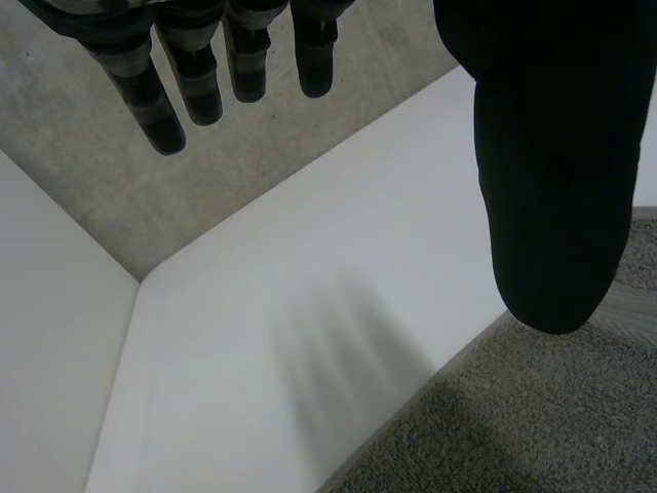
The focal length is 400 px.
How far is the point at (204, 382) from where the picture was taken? 39.6 centimetres
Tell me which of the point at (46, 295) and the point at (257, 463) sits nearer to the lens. the point at (257, 463)
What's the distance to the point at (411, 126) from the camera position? 62.0 centimetres
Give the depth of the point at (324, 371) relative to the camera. 32.6 centimetres
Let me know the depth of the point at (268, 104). 65.6 centimetres
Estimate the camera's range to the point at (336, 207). 54.4 centimetres
